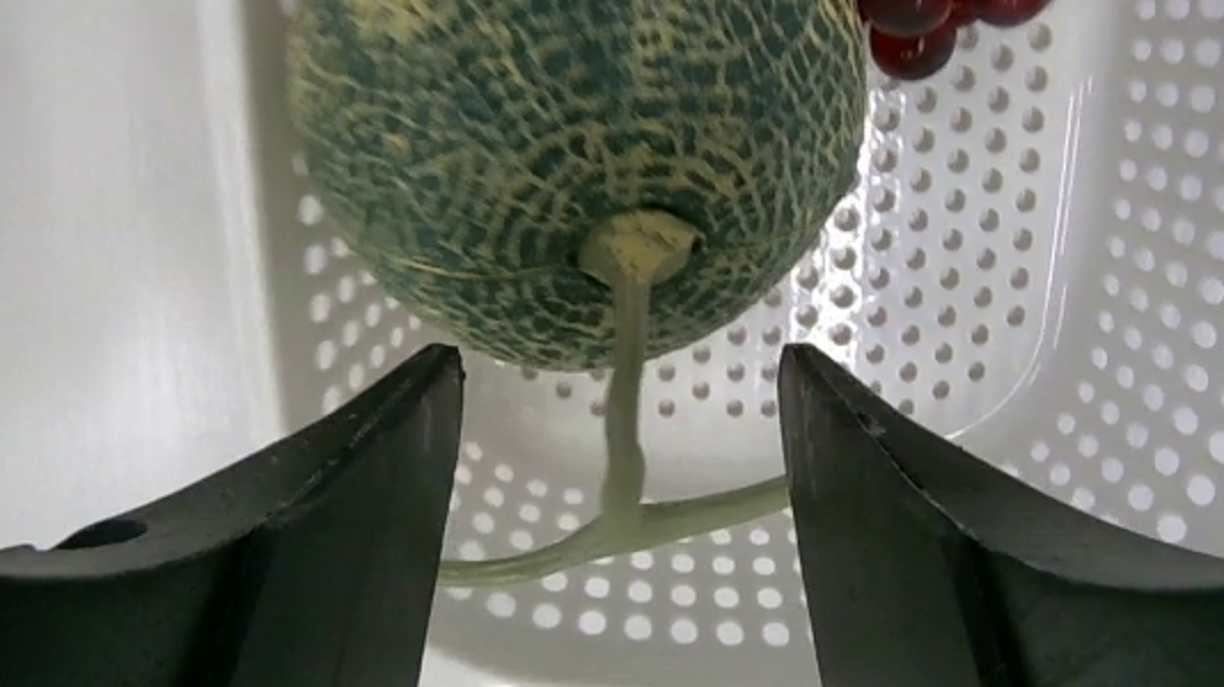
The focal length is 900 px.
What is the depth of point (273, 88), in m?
0.188
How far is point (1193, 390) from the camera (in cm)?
22.5
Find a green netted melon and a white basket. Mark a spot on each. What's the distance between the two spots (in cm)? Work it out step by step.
Green netted melon: pixel (576, 72), depth ≈ 14.1 cm
White basket: pixel (1193, 253), depth ≈ 22.6 cm
Offset across the image ≈ 15.3 cm
Depth offset = 22.6 - 14.1 = 8.5 cm
Distance = √(offset across the image² + depth offset²) = √(15.3² + 8.5²) = 17.5 cm
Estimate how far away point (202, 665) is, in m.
0.060
